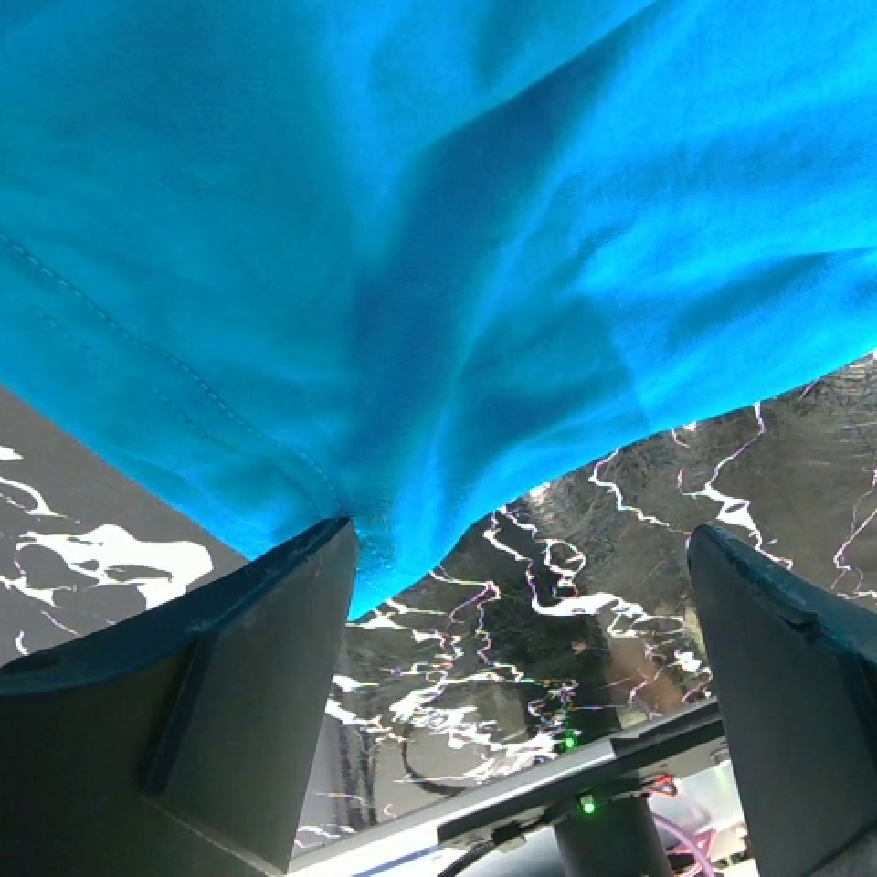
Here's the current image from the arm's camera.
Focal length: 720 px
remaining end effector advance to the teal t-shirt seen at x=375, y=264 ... 13 mm
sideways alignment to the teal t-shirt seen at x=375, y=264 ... left 23 mm
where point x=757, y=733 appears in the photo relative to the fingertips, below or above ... below
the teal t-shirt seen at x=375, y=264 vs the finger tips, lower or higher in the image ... higher
